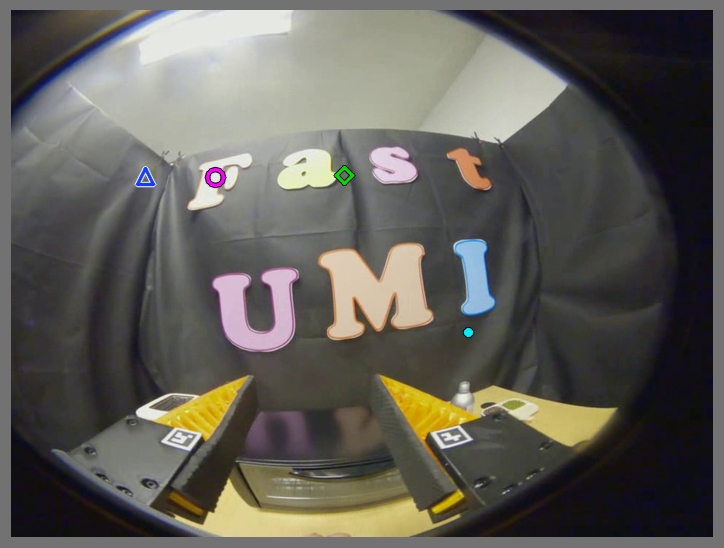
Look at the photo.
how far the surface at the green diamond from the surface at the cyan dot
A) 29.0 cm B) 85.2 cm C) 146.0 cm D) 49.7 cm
B)
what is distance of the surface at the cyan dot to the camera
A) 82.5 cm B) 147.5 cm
A)
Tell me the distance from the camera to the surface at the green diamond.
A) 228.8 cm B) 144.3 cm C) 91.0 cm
C)
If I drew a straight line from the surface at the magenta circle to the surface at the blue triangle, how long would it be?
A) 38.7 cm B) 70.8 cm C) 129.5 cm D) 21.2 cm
A)
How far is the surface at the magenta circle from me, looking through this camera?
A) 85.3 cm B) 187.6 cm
A)
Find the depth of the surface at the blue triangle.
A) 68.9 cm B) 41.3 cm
A)
